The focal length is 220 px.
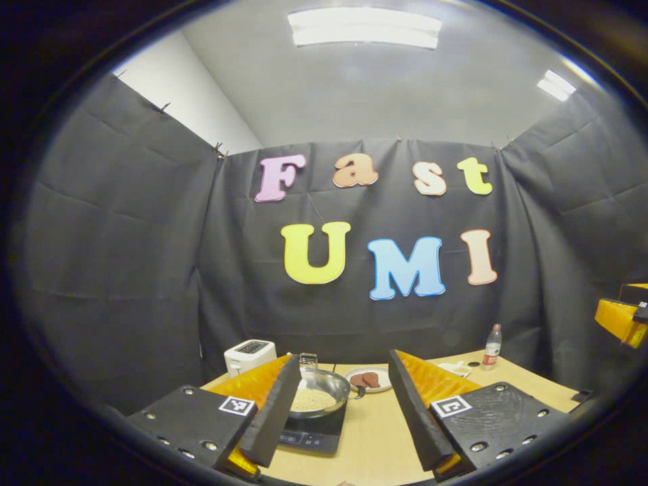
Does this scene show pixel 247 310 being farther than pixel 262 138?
No

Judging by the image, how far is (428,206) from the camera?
1.054 m

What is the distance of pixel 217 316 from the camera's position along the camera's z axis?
3.544ft

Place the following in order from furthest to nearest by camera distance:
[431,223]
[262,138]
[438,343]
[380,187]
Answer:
[262,138] → [380,187] → [431,223] → [438,343]

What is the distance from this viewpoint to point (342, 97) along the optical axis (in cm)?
204.8

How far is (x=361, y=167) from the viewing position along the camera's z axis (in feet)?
3.959

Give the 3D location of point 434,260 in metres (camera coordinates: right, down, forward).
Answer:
(0.548, 0.101, 0.972)

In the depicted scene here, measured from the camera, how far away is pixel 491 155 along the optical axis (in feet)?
3.403

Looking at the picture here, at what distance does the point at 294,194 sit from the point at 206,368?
1320 millimetres

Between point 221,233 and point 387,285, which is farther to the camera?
point 221,233

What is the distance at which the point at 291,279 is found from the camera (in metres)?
1.075

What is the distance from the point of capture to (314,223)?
114.3 cm

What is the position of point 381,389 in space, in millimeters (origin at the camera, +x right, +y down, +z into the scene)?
(190, 601, 586)

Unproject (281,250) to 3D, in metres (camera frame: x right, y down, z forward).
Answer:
(-0.228, 0.046, 1.127)

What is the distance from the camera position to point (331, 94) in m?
2.027

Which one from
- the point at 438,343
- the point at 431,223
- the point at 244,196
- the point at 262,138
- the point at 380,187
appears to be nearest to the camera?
the point at 438,343

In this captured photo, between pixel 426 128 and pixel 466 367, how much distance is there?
2.935 m

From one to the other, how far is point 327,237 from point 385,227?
0.998 feet

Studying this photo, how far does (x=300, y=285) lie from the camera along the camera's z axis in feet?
3.488

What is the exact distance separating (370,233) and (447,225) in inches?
16.59

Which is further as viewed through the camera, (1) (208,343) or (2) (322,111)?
(2) (322,111)

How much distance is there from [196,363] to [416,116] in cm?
339.3

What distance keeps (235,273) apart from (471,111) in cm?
309.4
